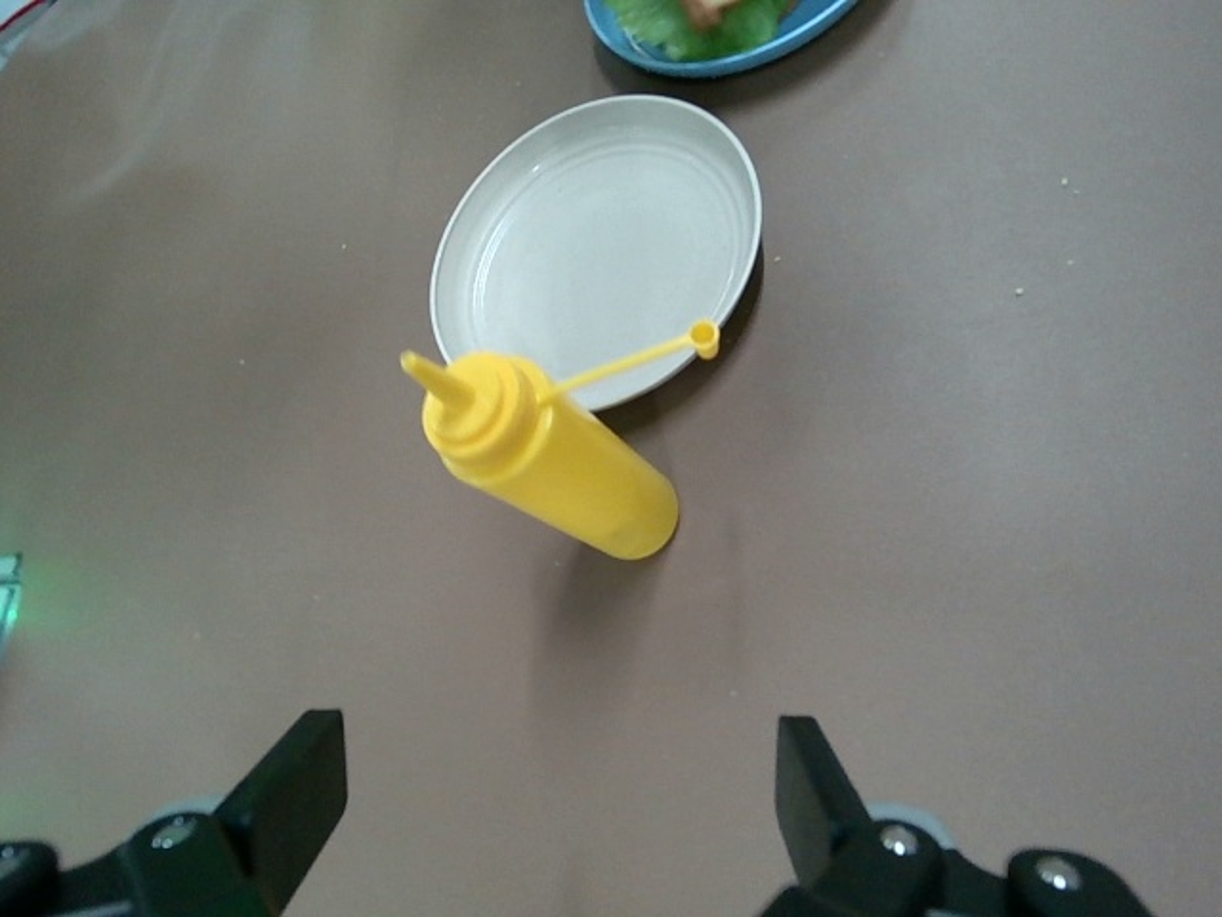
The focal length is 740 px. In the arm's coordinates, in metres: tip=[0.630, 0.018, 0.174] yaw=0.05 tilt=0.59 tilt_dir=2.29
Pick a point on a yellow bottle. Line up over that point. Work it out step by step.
Yellow bottle: at (545, 461)
Where the gripper would land: (746, 723)
Gap right in the image ≈ -0.037 m
Gap up in the image ≈ 0.086 m
Image right, in the arm's axes = (cos(yaw), sin(yaw)) = (cos(0.05), sin(0.05)) = (0.999, 0.050)
Image up, in the arm's axes = (-sin(yaw), cos(yaw)) = (-0.050, 0.999)
Move = gap right × image right + gap up × image up = -0.037 × (0.999, 0.050) + 0.086 × (-0.050, 0.999) = (-0.041, 0.084) m
Goal = tip + move = (0.630, 0.018) + (-0.041, 0.084) = (0.589, 0.102) m
Length of the move = √((-0.041)² + 0.084²) = 0.093 m
Lined up already (within 0.02 m)? 0.093 ≥ 0.02, so no
